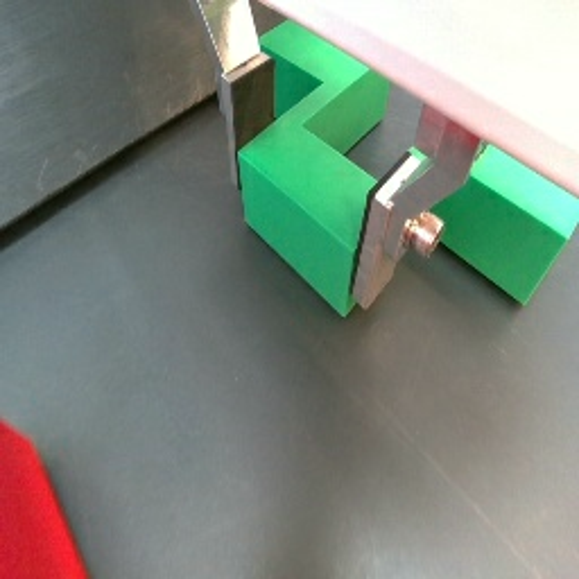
Looking at this photo, would you say point <349, 84> is nearer to the camera than point <23, 419>? Yes or no? -> no
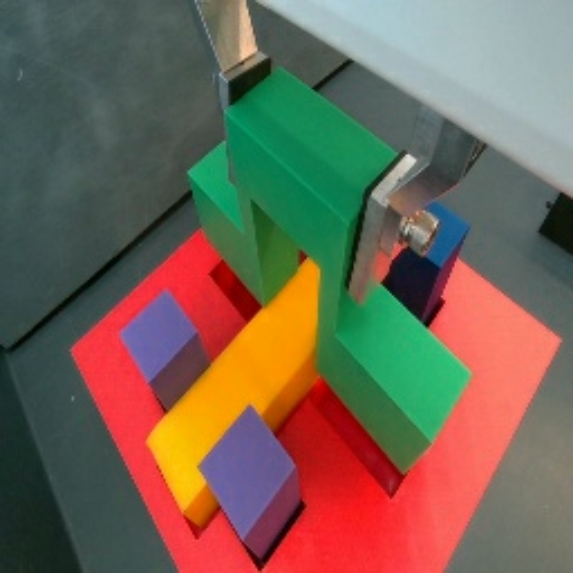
Looking at this photo, would you say point <227, 48> is nearer to the camera than point <34, 59>? Yes or no? -> yes
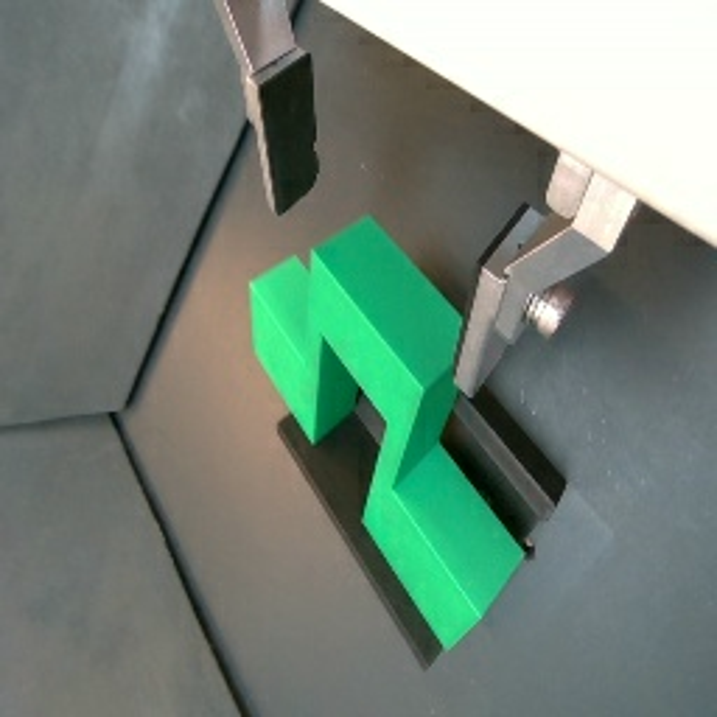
Looking at this photo, would you say point <141, 169> is nearer to the camera than point <539, 550>? Yes or no? -> no
